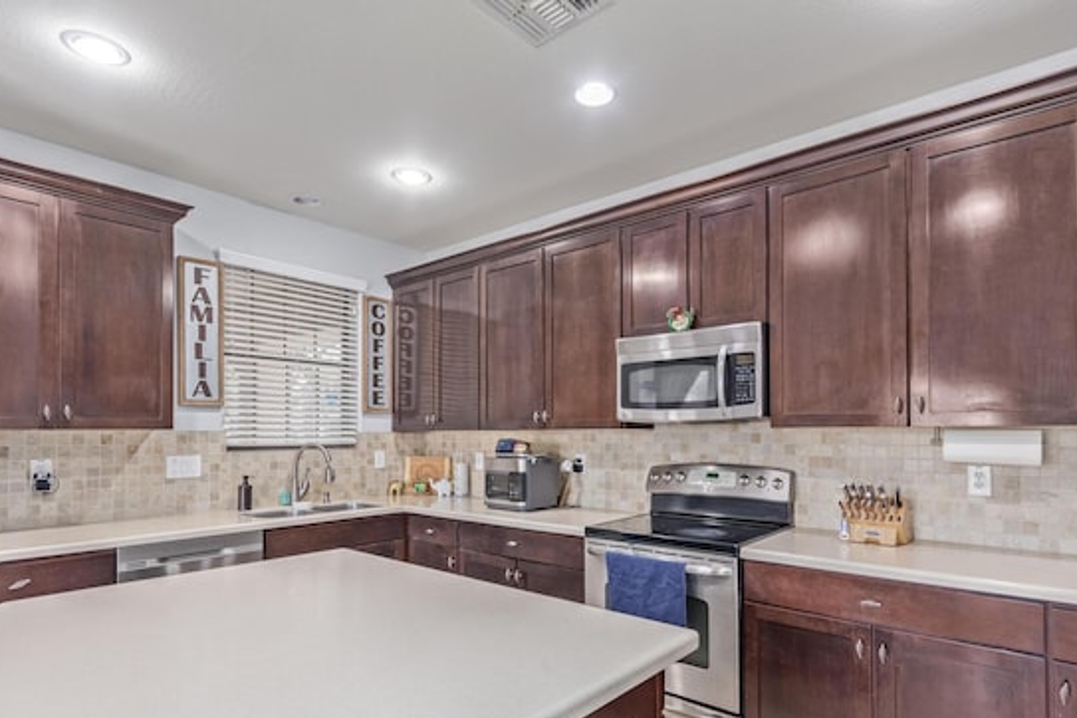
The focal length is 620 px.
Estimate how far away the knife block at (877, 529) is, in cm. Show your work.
Edge pixels: (844, 532), (911, 526)
Real span ≈ 26.7 cm
Apparent span = sqrt((911 - 844)^2 + (532 - 526)^2) = 67 px
Distance = focal length * real span / apparent span = 620 * 26.7 / 67 = 247.1 cm
